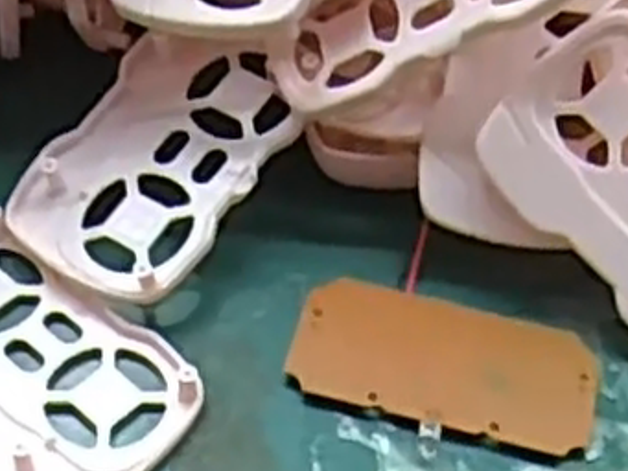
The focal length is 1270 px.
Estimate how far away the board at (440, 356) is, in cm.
31.7
